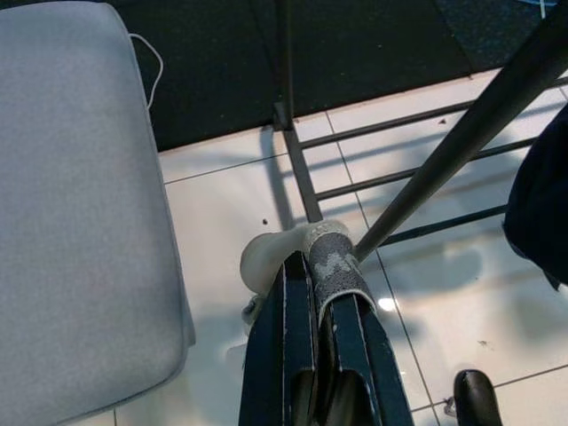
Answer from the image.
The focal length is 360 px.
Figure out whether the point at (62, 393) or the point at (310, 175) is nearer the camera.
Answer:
the point at (62, 393)
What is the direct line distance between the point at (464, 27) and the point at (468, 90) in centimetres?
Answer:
approx. 20.6 centimetres
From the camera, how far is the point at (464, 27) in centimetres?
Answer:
approx. 94.9 centimetres
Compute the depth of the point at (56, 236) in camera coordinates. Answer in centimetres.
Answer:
approx. 37.2 centimetres
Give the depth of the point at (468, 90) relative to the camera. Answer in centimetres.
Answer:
approx. 87.6 centimetres
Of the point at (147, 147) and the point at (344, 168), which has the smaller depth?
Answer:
the point at (147, 147)
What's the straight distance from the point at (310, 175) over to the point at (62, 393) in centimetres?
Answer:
approx. 57.6 centimetres
